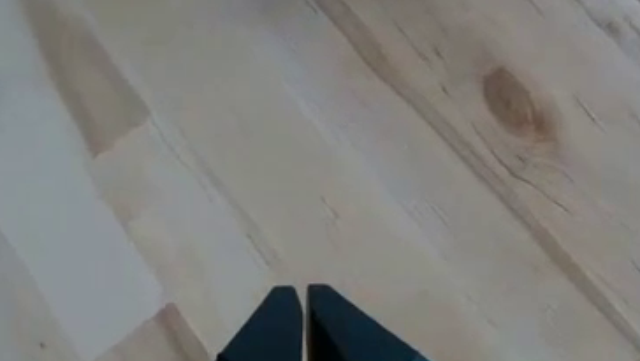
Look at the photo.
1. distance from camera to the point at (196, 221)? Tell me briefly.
About 22.9 centimetres.
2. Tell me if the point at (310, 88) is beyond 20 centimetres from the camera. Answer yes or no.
Yes
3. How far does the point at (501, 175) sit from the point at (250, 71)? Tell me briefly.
That's roughly 10.9 centimetres.
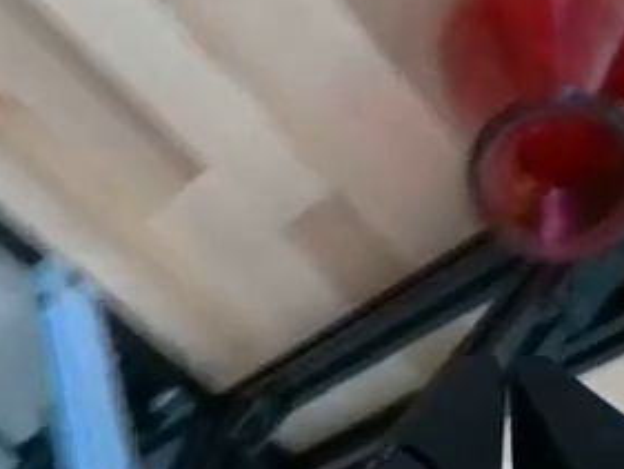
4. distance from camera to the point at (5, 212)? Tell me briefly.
About 34.7 centimetres.
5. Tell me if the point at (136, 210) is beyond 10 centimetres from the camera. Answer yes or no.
Yes
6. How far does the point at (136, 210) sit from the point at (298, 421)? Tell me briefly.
That's roughly 13.0 centimetres.
